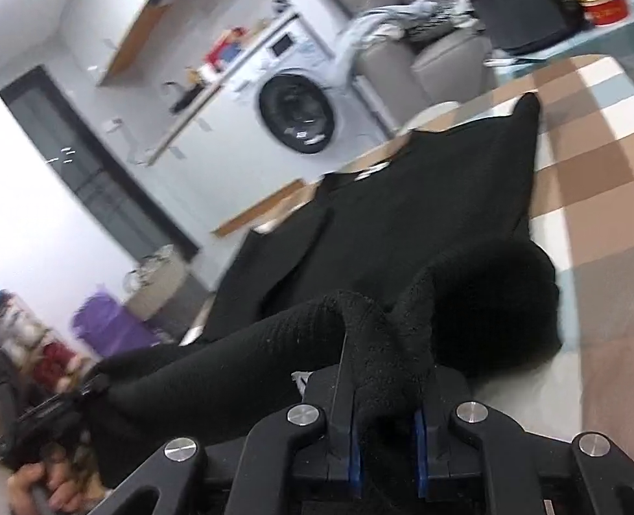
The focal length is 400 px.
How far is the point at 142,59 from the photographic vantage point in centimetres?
311.2

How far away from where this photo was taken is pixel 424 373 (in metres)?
0.095

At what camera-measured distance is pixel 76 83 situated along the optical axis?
9.128 feet

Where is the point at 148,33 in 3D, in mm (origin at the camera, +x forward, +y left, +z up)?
(2756, 1505, 1832)

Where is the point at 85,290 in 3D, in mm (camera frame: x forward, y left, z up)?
(1977, 1325, -198)

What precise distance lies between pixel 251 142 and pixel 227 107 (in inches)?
11.99

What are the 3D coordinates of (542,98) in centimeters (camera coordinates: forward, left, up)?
(42.0, -28.3, 20.5)

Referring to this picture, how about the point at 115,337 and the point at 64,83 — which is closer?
the point at 115,337

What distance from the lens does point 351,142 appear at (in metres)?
2.286

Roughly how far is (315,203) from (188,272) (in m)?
1.476

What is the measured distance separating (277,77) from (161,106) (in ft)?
6.201

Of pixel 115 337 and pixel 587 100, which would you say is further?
pixel 115 337

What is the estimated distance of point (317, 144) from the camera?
2262 millimetres

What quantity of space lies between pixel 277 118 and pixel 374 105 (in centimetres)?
61.6

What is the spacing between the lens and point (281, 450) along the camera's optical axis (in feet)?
0.233

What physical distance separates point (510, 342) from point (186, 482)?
197 mm

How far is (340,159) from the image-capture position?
7.943 ft

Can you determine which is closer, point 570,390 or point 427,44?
point 570,390

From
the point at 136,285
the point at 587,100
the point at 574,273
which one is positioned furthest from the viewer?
the point at 136,285

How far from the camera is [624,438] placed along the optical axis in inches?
5.32

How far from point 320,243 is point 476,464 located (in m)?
0.464

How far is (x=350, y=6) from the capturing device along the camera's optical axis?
183.4 cm

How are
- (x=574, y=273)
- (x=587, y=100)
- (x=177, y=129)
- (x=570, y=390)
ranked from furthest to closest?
(x=177, y=129)
(x=587, y=100)
(x=574, y=273)
(x=570, y=390)
